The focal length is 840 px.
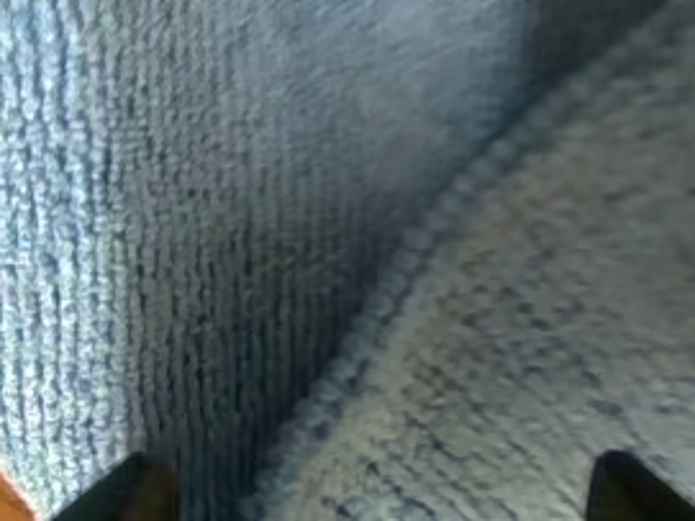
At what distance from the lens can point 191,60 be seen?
9.8 centimetres

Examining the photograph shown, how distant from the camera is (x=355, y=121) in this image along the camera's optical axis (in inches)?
4.18

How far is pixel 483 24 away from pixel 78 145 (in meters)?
0.052

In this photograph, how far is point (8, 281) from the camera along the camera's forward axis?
101mm

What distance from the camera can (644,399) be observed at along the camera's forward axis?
130mm

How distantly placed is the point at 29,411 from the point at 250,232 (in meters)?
0.036

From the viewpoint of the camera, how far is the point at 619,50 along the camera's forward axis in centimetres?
11.0

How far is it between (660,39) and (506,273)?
3.8 centimetres

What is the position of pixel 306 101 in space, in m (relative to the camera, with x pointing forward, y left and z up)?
(0.103, 0.005, 0.020)

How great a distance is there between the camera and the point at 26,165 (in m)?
0.097

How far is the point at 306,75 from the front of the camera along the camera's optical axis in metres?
0.102

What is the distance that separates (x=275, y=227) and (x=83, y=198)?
2.4 cm

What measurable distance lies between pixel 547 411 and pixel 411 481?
0.023 meters

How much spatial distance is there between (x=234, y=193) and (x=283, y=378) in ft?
0.088

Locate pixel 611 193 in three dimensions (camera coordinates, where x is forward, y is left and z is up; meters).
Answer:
(0.115, -0.037, 0.009)

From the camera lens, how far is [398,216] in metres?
0.112

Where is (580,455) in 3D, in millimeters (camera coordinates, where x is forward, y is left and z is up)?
(130, -36, -30)

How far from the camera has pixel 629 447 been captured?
0.431ft
